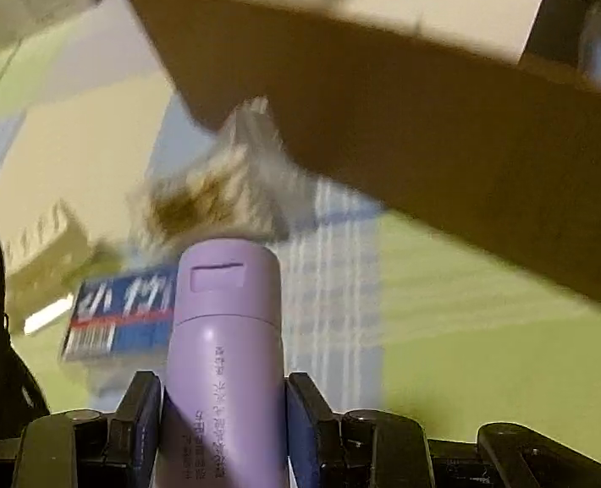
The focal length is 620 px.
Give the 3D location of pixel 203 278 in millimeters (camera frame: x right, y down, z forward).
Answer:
(-22, 8, 147)

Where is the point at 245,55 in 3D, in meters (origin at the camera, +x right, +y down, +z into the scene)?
(-0.025, -0.091, 0.297)

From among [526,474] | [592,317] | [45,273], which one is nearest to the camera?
[526,474]

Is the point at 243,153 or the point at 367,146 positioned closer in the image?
the point at 367,146

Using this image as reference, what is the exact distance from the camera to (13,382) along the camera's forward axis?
190 mm

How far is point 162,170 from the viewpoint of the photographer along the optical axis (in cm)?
40.0

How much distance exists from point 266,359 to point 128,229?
260 mm

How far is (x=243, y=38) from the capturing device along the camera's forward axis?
286 mm

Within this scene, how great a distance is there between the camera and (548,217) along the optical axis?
9.39 inches

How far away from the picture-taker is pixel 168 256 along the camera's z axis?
34.1 centimetres

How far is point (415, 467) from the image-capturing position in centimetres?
8.2

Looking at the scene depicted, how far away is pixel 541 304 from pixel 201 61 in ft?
0.70

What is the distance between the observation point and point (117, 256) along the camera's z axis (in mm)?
365

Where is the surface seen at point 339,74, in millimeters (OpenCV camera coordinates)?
(17, -71, 260)

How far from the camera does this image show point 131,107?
1.491 ft

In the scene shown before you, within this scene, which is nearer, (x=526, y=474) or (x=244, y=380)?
(x=526, y=474)

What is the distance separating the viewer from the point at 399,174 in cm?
29.2

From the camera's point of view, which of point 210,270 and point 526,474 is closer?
point 526,474

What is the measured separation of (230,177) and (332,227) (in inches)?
2.33

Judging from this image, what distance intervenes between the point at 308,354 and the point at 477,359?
3.05 inches

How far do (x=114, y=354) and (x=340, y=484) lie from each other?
0.21m

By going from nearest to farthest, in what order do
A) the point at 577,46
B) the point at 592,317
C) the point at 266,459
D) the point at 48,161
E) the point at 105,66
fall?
the point at 266,459, the point at 592,317, the point at 577,46, the point at 48,161, the point at 105,66
